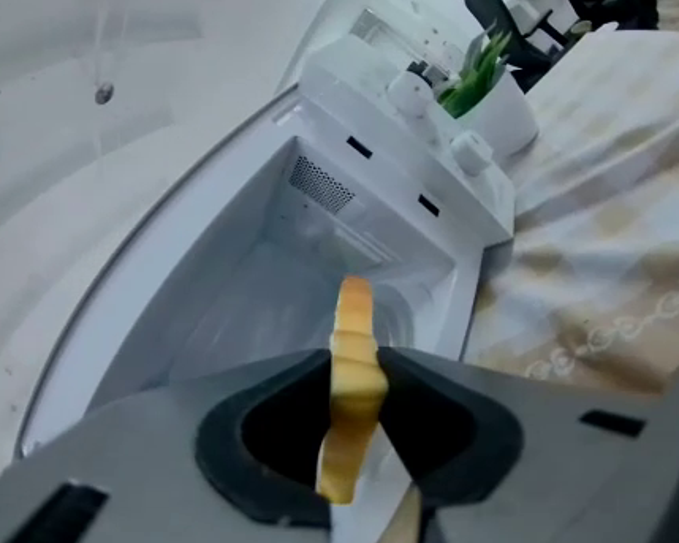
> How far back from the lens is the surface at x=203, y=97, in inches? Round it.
It's 105in away.
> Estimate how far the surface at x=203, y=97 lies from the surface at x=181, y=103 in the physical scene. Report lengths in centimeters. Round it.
50cm
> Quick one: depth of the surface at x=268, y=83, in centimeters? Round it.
Depth: 243cm.
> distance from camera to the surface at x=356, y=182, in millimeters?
168mm or so.
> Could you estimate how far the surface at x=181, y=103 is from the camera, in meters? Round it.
Somewhere near 2.79m.
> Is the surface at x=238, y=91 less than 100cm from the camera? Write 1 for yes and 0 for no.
0
